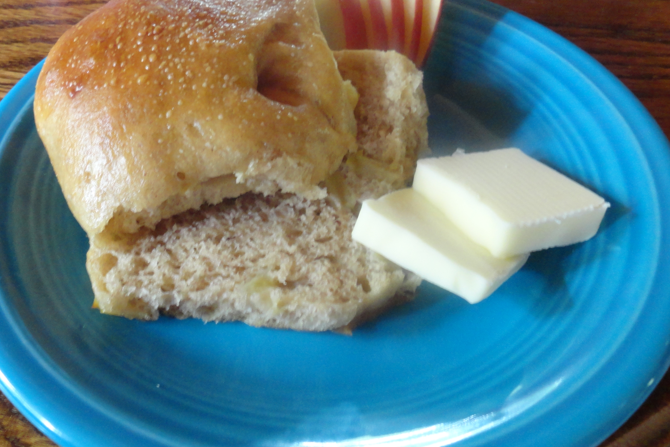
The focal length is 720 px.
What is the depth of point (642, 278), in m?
0.159
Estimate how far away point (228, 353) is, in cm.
17.3
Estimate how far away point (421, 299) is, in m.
0.184
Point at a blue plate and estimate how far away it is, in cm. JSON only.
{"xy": [397, 368], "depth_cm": 16.6}
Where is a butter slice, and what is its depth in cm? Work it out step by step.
Position in the image: (510, 201)
Edge pixels: (416, 176), (600, 223)
Span in the image = sqrt((600 - 416)^2 + (223 - 176)^2) = 190 px
True span: about 4.6 cm
Depth = focal length * true span / span in the image = 720 * 4.6 / 190 = 17.4 cm
